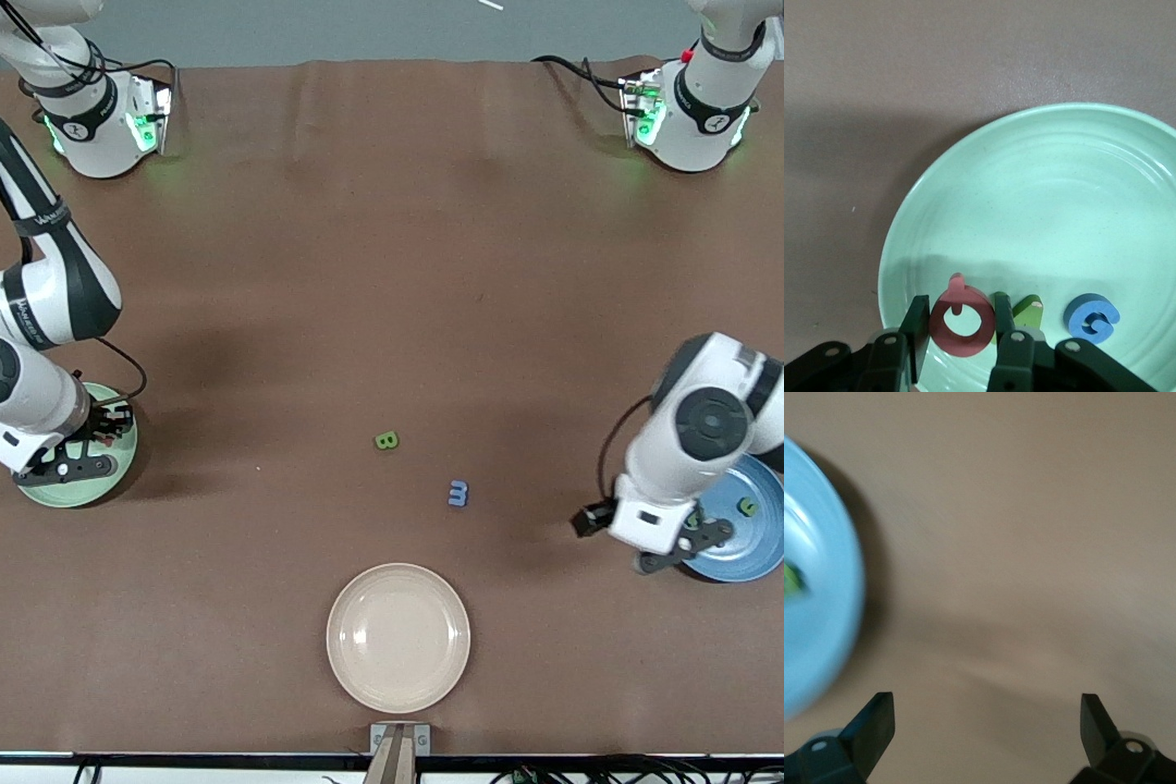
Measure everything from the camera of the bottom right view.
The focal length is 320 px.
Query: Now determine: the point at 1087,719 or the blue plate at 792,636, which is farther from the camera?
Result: The blue plate at 792,636
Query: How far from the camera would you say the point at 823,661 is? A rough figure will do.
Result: About 21 centimeters
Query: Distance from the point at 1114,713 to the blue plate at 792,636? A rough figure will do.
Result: About 23 centimeters
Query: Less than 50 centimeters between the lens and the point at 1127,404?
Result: Yes
